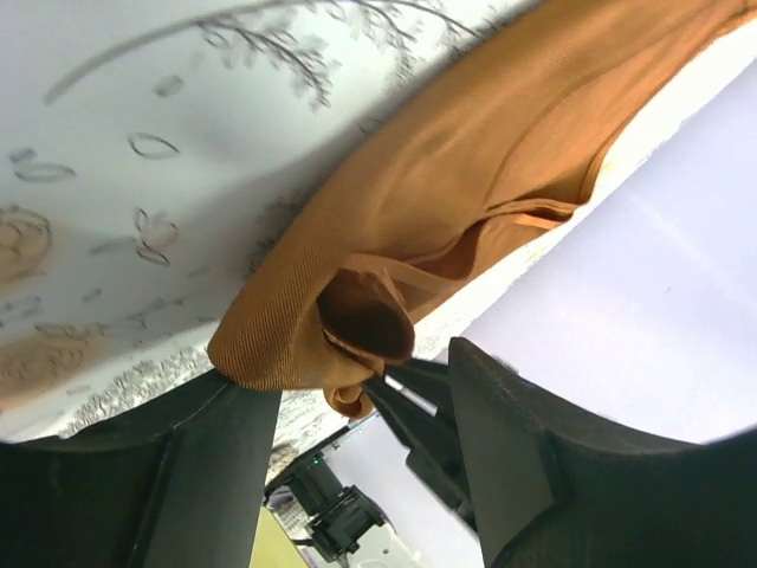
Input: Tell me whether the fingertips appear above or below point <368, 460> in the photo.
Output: Above.
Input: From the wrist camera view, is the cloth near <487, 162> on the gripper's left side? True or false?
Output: false
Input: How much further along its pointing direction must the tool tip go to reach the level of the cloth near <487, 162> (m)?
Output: About 0.068m.
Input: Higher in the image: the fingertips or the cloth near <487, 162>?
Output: The cloth near <487, 162>.
